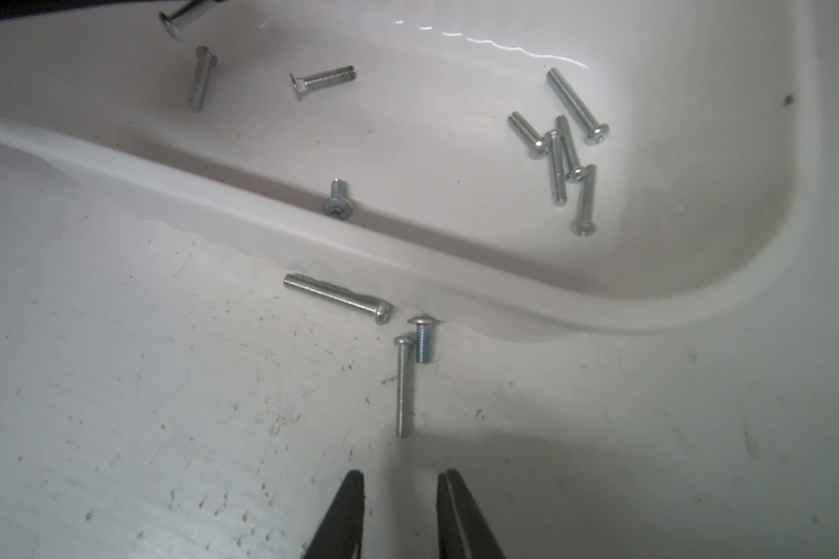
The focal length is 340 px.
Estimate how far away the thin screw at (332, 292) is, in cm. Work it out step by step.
Actual size ~ 4.5 cm
Endpoints: (288, 274), (389, 315)
Size in pixels = sqrt((389 - 288)**2 + (315 - 274)**2) = 109 px
Distance from the camera = focal length * actual size / size in pixels = 340 * 4.5 / 109 = 14.0 cm
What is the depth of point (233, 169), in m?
0.154
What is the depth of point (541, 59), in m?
0.173
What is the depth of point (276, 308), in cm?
13.4
